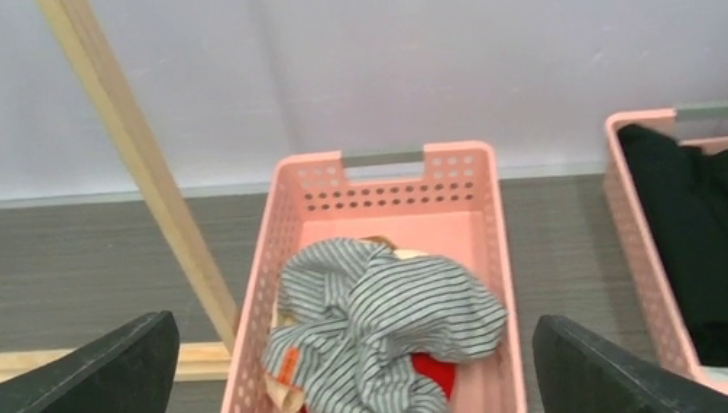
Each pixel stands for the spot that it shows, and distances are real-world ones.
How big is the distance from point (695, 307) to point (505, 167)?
0.31m

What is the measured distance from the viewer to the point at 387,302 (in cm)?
44.9

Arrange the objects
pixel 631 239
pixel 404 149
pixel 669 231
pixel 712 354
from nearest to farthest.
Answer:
pixel 712 354 < pixel 669 231 < pixel 631 239 < pixel 404 149

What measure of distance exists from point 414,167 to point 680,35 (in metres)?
0.27

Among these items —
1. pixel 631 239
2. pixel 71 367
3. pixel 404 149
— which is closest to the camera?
pixel 71 367

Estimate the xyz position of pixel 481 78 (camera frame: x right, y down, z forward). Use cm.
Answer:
(11.7, -12.6, 63.6)

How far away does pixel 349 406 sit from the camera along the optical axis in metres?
0.43

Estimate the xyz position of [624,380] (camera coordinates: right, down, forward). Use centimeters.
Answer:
(4.2, 2.8, 9.8)

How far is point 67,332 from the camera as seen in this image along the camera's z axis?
2.011 ft

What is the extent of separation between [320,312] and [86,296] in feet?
0.95

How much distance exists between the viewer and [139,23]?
2.043 ft

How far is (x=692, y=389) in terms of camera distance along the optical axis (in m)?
0.09

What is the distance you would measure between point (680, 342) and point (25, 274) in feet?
2.12

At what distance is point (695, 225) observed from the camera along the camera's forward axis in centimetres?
46.2

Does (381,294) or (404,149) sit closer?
(381,294)

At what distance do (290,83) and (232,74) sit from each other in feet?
0.20

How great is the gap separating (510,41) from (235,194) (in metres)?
0.34

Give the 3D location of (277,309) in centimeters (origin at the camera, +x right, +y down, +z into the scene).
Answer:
(-7.6, 9.1, 54.4)

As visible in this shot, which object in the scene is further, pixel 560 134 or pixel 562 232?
pixel 560 134

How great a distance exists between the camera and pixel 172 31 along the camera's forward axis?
625mm

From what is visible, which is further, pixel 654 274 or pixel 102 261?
pixel 102 261

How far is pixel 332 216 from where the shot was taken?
25.88 inches

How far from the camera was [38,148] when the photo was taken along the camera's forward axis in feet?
2.43
